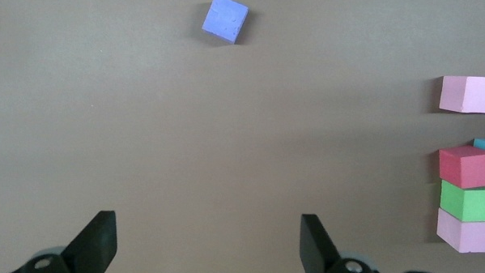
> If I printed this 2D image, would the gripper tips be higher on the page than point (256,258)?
Yes.
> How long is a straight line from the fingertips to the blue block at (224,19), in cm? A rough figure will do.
42 cm.
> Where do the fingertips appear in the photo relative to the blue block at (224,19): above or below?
Below.
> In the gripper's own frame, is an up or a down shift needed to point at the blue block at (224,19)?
Up.
